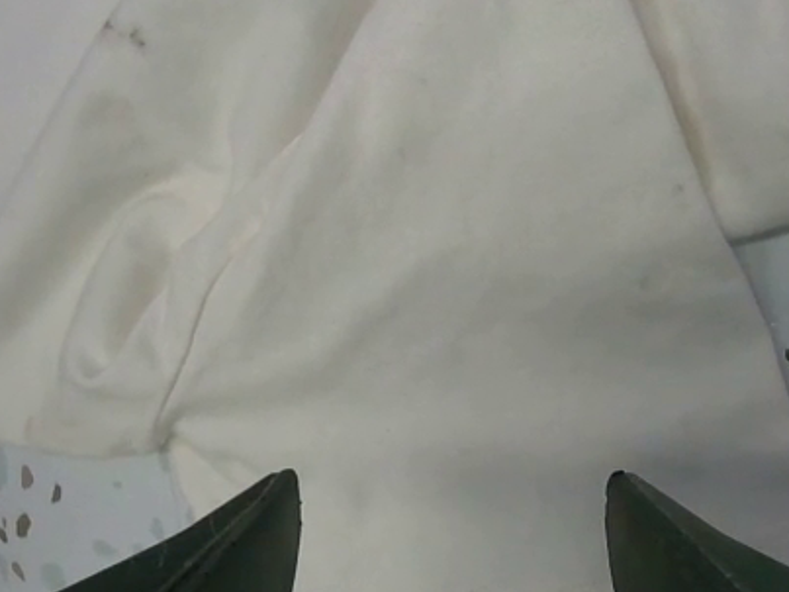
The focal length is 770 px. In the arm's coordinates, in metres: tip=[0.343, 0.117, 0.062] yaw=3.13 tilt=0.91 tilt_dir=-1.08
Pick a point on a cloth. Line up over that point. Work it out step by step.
Cloth: at (349, 202)
Where the gripper would land: (559, 452)
Offset right in the image ≈ -0.062 m
Offset up in the image ≈ 0.064 m
Image right, in the arm's axes = (cos(yaw), sin(yaw)) = (cos(3.13), sin(3.13)) = (-1.000, 0.012)
Image up, in the arm's axes = (-sin(yaw), cos(yaw)) = (-0.012, -1.000)
Move = offset right · image right + offset up · image up = -0.062 · (-1.000, 0.012) + 0.064 · (-0.012, -1.000) = (0.061, -0.065) m
Goal = tip + move = (0.343, 0.117) + (0.061, -0.065) = (0.404, 0.052) m
Length of the move = √(0.061² + (-0.065)²) = 0.089 m
Lined up before moving (within 0.02 m)? 0.089 ≥ 0.02, so no
